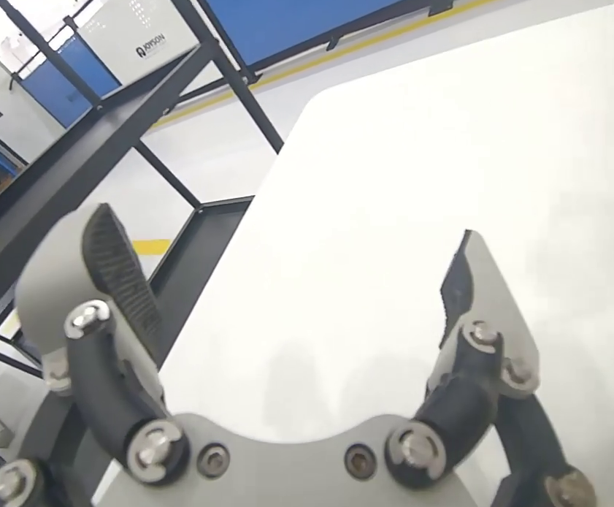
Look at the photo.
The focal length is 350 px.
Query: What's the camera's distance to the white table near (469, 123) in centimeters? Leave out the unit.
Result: 27.2
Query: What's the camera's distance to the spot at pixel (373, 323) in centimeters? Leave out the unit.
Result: 21.3
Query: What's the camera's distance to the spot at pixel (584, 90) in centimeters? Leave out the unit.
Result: 23.4
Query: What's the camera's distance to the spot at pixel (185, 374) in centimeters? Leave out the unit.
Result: 25.7
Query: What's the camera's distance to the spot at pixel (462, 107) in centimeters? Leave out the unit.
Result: 28.8
